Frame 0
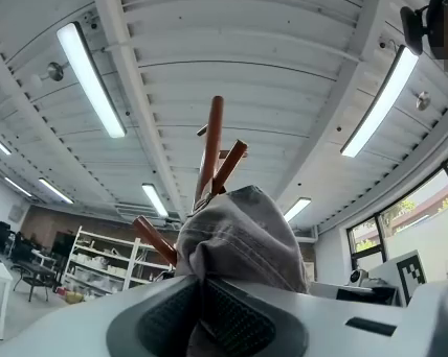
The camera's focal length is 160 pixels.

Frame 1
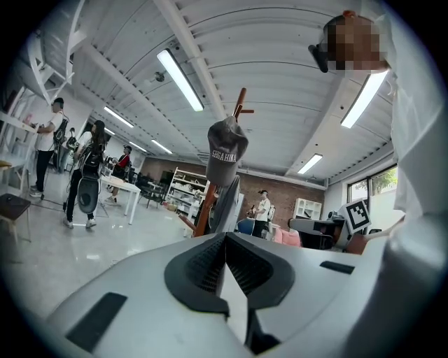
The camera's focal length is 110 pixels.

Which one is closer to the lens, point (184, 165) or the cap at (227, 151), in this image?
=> The cap at (227, 151).
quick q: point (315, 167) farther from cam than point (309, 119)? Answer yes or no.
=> Yes.
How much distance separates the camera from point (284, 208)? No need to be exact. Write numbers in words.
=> Three thousand nine hundred twenty-seven millimetres.
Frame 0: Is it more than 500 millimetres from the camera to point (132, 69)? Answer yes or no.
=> Yes.
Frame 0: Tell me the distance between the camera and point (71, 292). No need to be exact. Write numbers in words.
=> Two thousand one hundred thirty-six millimetres.
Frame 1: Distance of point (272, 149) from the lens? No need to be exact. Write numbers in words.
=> Two thousand nine hundred seventy-seven millimetres.
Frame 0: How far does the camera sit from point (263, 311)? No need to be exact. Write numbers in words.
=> Sixty-seven millimetres.
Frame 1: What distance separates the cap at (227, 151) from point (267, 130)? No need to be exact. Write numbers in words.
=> Two thousand four hundred eighty millimetres.
